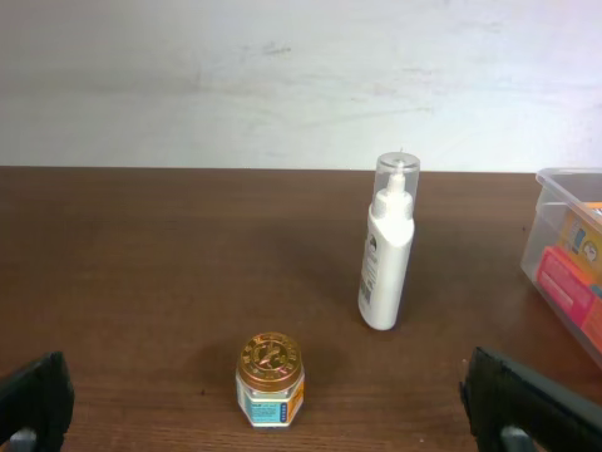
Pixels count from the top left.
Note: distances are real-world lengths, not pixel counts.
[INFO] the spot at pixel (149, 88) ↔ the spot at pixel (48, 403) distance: 57.4 centimetres
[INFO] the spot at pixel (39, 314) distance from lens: 34.7 centimetres
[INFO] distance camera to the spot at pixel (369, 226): 31.5 centimetres
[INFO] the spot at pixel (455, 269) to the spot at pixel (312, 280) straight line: 14.8 centimetres
